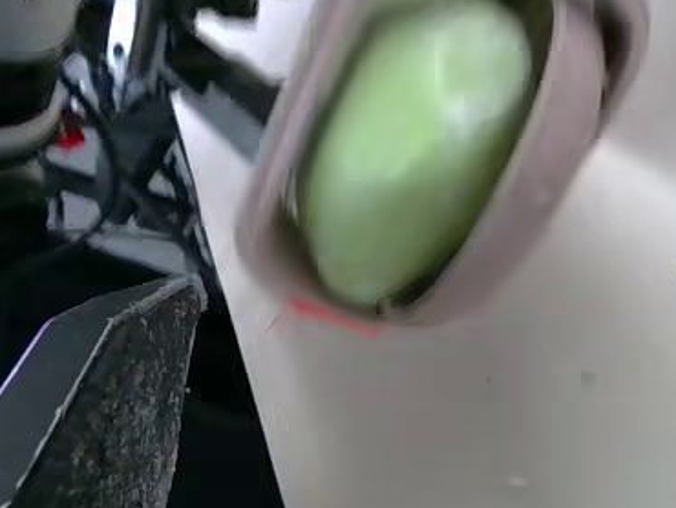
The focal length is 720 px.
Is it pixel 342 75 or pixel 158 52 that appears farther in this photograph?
pixel 158 52

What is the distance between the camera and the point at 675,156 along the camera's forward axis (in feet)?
0.536

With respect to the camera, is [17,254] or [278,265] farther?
[17,254]

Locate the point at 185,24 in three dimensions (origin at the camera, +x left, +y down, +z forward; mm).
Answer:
(37, -56, 177)

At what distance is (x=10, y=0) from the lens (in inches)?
10.30

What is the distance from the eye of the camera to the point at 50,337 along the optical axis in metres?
0.074

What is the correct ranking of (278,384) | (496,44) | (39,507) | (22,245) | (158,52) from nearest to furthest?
(39,507) → (496,44) → (158,52) → (278,384) → (22,245)

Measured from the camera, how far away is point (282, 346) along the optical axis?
0.943ft

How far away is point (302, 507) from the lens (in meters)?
0.246

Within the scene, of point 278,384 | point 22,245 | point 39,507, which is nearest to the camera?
point 39,507

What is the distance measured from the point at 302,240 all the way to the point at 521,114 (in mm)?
39

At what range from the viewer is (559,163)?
9.7 cm

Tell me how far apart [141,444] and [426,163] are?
4.9 cm

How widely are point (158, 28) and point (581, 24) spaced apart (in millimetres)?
113

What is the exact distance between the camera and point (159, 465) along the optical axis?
0.081 m

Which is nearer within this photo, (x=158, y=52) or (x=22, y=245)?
(x=158, y=52)

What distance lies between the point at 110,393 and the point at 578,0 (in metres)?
0.077

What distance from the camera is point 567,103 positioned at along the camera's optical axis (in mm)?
94

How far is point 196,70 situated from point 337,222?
0.263ft

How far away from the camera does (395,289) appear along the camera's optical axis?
10.7cm

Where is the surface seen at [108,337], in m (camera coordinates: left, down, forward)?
(0.023, 0.008, 0.074)

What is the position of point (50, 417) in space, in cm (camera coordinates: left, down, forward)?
(2.5, 1.4, 6.3)
